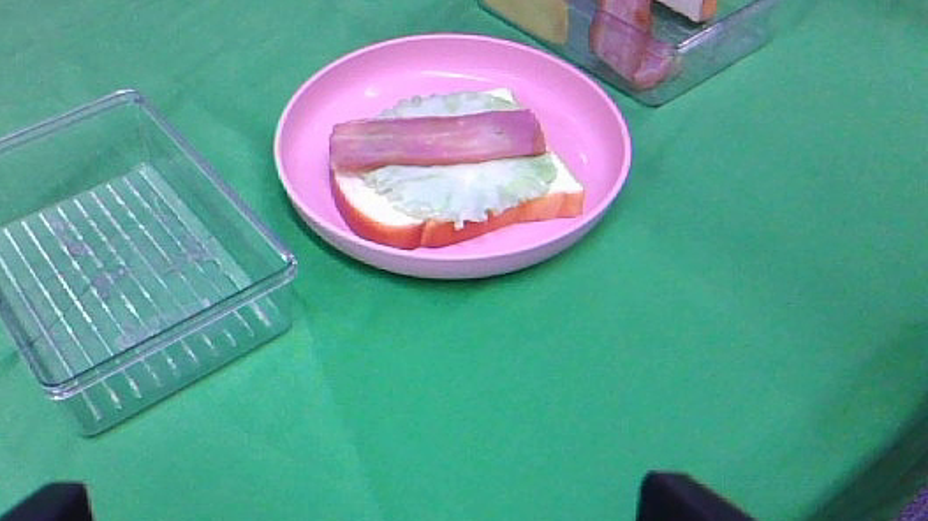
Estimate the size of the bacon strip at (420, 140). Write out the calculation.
Physical span ≈ 12.6 cm
Opposite edges: (329, 148), (541, 131)
Span in the image = sqrt((541 - 329)^2 + (148 - 131)^2) = 213 px
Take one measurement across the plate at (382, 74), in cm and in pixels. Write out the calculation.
Physical span ≈ 20.5 cm
Opposite edges: (275, 156), (631, 156)
Span in the image = 631 - 275 = 356 px
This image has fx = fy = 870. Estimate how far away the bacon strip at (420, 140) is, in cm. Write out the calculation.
Distance from the camera = focal length * physical span / span in the image = 870 * 12.6 / 213 = 51.5 cm
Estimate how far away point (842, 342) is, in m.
0.447
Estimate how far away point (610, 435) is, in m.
0.414
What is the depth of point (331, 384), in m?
0.439
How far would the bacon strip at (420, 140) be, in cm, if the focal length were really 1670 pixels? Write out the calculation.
Distance from the camera = focal length * physical span / span in the image = 1670 * 12.6 / 213 = 98.8 cm
